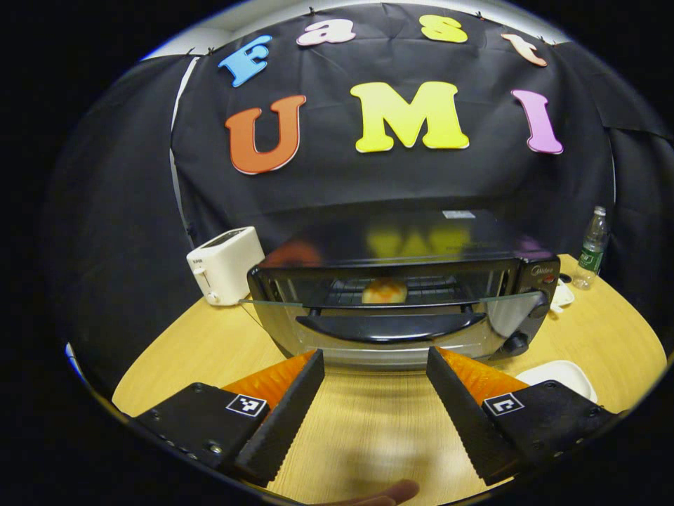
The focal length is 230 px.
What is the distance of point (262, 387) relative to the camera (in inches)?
3.55

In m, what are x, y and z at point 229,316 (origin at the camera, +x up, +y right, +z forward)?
(-0.156, -0.249, 0.446)

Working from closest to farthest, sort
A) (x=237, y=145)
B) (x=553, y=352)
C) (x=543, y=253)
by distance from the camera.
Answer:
1. (x=543, y=253)
2. (x=553, y=352)
3. (x=237, y=145)

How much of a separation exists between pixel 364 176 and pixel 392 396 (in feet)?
1.92

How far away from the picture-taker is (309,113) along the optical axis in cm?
56.4

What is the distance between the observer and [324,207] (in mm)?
654

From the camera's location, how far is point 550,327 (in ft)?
0.72

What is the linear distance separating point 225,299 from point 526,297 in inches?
21.28

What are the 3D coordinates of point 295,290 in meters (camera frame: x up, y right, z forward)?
(-0.053, -0.052, 0.274)

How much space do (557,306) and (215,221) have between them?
1.02m

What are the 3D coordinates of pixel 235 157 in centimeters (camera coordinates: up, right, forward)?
(37.0, -36.7, 65.7)

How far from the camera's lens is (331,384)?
25.7 cm

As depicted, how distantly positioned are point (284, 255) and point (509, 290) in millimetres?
232

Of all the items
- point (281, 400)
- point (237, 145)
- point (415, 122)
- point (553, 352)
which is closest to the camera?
point (281, 400)

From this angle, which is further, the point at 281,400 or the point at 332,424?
the point at 332,424

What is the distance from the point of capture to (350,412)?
20.7cm

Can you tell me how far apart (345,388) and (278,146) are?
2.349ft

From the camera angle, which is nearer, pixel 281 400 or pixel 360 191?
pixel 281 400

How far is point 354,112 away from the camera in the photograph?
21.17 inches

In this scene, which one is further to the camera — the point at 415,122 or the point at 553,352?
the point at 415,122

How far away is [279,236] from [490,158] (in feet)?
2.35

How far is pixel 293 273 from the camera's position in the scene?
0.673ft

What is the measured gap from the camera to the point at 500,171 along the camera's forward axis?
491mm
